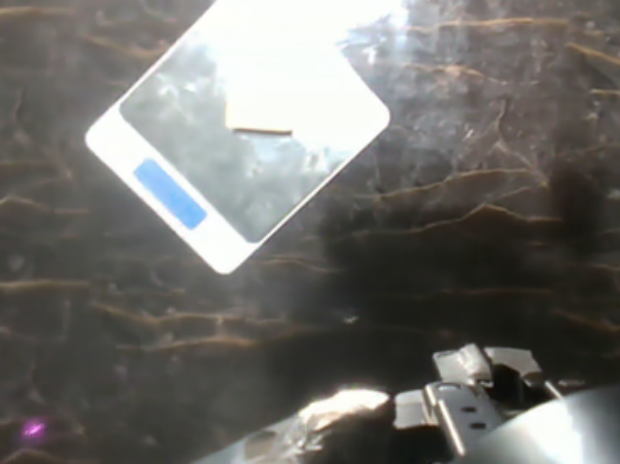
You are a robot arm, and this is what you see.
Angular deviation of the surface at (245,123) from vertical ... 86 degrees
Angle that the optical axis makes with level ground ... 78 degrees
